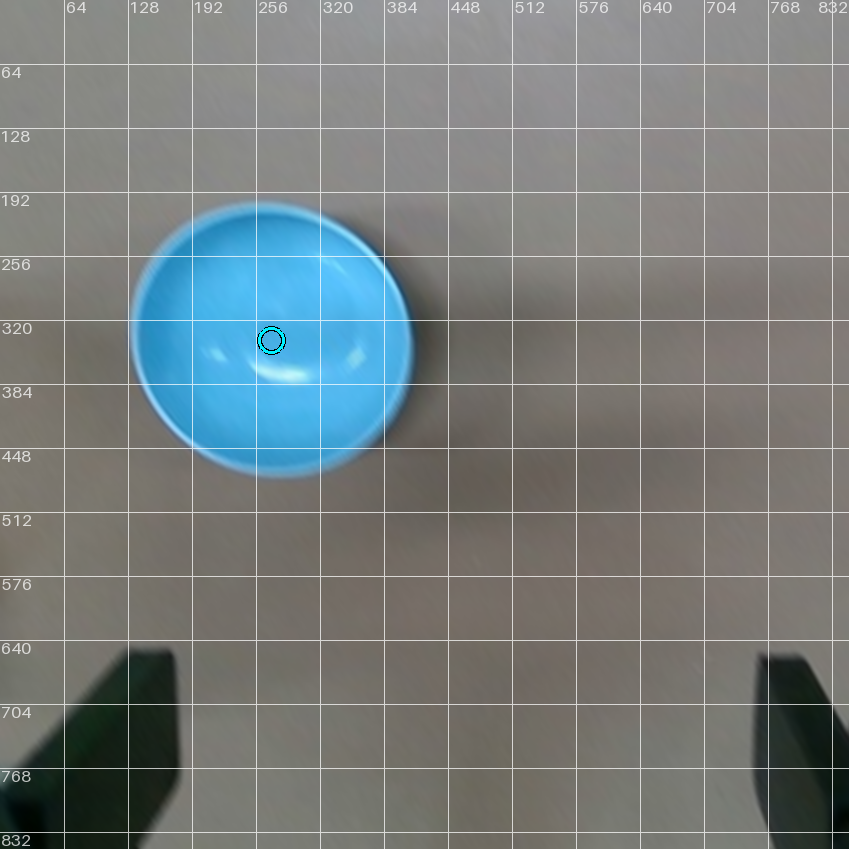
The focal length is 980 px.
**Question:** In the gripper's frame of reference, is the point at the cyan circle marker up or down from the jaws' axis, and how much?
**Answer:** Up: 15 millimetres

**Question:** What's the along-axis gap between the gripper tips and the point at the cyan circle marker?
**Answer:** 344 millimetres

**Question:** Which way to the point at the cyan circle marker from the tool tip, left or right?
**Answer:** Left

